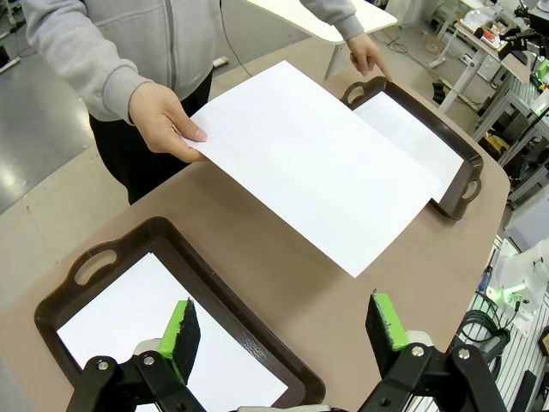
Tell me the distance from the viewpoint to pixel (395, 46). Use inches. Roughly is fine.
114 inches

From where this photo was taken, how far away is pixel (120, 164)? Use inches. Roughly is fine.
29 inches

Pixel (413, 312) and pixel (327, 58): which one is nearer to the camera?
pixel (413, 312)

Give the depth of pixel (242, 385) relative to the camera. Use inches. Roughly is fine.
16 inches

